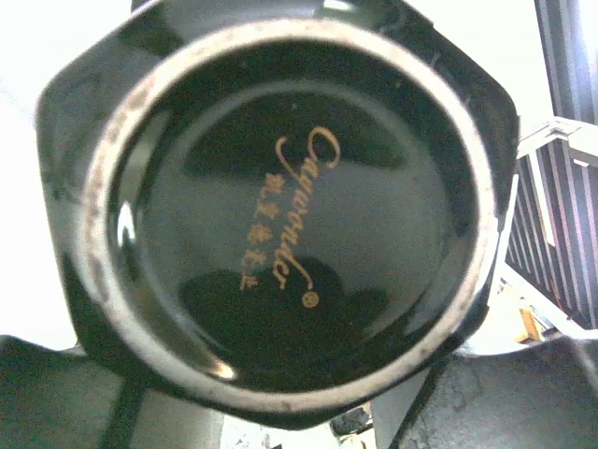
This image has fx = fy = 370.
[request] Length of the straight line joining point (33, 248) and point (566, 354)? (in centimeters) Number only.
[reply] 60.0
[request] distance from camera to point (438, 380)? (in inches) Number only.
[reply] 2.3
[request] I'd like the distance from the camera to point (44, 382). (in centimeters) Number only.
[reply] 4.0
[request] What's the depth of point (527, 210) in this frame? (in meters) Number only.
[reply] 3.308
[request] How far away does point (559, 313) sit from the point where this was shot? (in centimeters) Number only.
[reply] 355.8
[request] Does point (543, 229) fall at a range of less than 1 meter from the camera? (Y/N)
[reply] N
